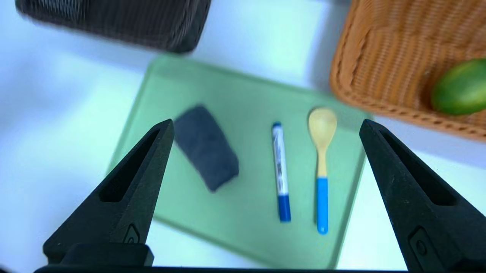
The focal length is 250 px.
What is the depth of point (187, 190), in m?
0.391
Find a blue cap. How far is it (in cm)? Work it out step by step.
Location: (284, 209)
Endpoints: (282, 195), (285, 222)
Size in pixels = √((285 - 282)² + (222 - 195)²) = 27 px
True size ≈ 3.8 cm
Distance from the camera = focal length · true size / size in pixels = 250 · 3.8 / 27 = 35.2 cm
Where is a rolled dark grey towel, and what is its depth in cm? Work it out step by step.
Location: (207, 145)
Endpoints: (182, 113), (230, 180)
Size in pixels = √((230 - 182)² + (180 - 113)²) = 82 px
True size ≈ 12.1 cm
Distance from the camera = focal length · true size / size in pixels = 250 · 12.1 / 82 = 36.9 cm
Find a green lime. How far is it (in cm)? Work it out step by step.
Location: (460, 92)
Endpoints: (458, 64), (458, 115)
Size in pixels = 115 - 64 = 51 px
True size ≈ 6.7 cm
Distance from the camera = focal length · true size / size in pixels = 250 · 6.7 / 51 = 32.8 cm
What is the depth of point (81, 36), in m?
0.473
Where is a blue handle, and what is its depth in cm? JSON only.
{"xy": [322, 202], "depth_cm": 34.4}
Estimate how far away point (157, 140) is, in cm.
10.2
